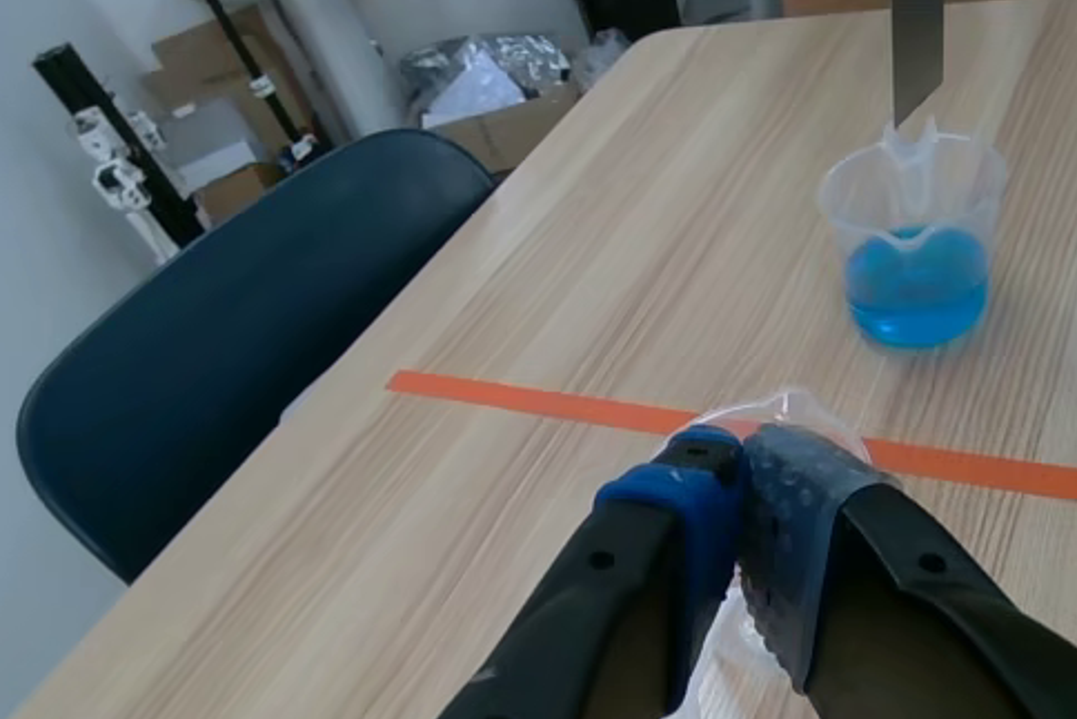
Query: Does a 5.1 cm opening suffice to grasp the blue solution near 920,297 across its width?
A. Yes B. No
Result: B.
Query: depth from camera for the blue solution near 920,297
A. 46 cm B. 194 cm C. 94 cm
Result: A.
